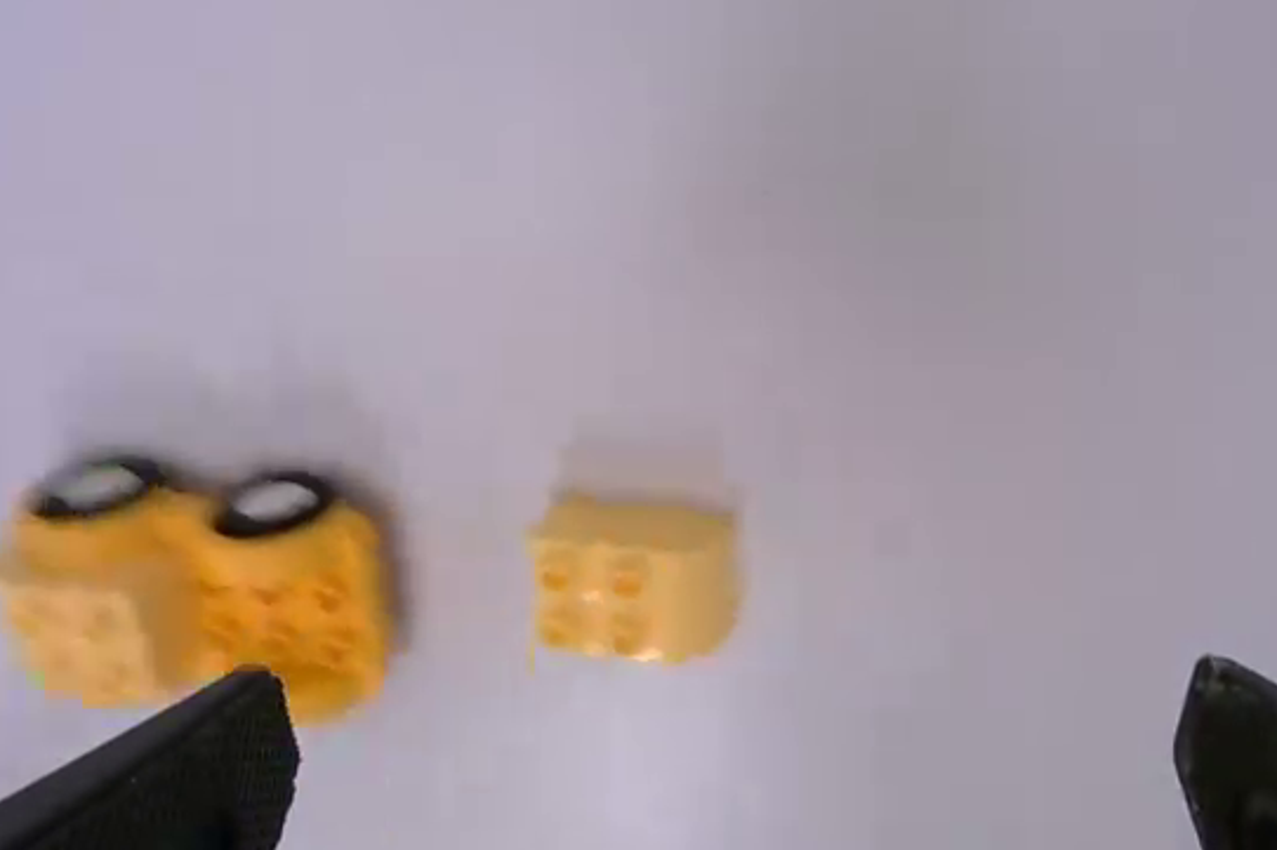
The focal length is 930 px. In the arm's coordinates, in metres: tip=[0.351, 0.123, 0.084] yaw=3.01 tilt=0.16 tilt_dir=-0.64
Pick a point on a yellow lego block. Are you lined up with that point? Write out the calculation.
Yellow lego block: pixel (637, 580)
Going straight down, the gripper lands at: (807, 339)
Offset right in the picture ≈ -0.036 m
Offset up in the picture ≈ -0.053 m
Picture right, in the arm's axes = (cos(yaw), sin(yaw)) = (cos(3.01), sin(3.01)) = (-0.991, 0.131)
Picture up, in the arm's axes = (-sin(yaw), cos(yaw)) = (-0.131, -0.991)
Move = offset right × picture right + offset up × picture up = -0.036 × (-0.991, 0.131) + (-0.053) × (-0.131, -0.991) = (0.043, 0.048) m
Target = tip + move = (0.351, 0.123) + (0.043, 0.048) = (0.394, 0.171) m
Length of the move = √(0.043² + 0.048²) = 0.064 m
Lined up (within 0.02 m)? 0.064 ≥ 0.02, so no
